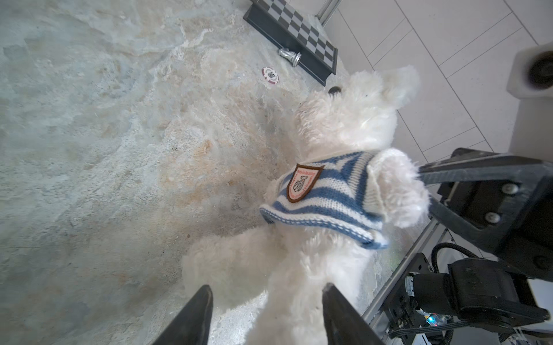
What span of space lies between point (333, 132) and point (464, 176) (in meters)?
0.101

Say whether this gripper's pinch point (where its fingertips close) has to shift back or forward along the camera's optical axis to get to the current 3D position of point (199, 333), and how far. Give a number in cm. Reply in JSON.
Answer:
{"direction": "back", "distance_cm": 2.0}

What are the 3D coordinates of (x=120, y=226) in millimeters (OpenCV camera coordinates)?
(-150, 41, 198)

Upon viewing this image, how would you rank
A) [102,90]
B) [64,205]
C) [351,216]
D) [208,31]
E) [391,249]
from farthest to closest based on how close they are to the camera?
[391,249]
[208,31]
[102,90]
[64,205]
[351,216]

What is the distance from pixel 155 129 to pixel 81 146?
75mm

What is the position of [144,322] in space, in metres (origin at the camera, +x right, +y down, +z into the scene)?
(-0.115, 0.122, 0.181)

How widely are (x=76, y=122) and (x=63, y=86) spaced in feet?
0.150

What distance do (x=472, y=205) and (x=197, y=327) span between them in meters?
0.207

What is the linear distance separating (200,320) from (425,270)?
0.520 metres

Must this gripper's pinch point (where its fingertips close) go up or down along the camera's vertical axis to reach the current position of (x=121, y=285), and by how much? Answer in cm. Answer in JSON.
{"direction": "down", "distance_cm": 3.9}

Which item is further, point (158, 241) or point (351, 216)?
point (158, 241)

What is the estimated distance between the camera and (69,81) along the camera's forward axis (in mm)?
222

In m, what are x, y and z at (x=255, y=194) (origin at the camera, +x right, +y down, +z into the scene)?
(-0.017, 0.016, 0.291)

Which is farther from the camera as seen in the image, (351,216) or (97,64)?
(97,64)

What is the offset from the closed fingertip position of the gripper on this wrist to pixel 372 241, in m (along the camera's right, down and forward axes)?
(0.071, -0.015, 0.034)

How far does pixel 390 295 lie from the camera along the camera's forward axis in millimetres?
346

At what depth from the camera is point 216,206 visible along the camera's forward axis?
10.05 inches

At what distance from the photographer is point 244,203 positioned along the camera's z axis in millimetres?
277

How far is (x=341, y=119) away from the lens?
0.191 meters

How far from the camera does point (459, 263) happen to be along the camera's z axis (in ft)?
1.033

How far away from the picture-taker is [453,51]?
487 millimetres

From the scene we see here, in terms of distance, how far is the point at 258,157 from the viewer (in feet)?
1.046

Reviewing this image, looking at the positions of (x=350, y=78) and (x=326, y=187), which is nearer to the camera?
(x=326, y=187)

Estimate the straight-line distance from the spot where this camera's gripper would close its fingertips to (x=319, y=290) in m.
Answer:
0.053

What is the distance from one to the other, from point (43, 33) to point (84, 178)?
179 millimetres

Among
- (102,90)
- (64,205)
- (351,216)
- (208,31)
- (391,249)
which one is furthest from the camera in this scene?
(391,249)

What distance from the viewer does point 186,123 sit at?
0.276 m
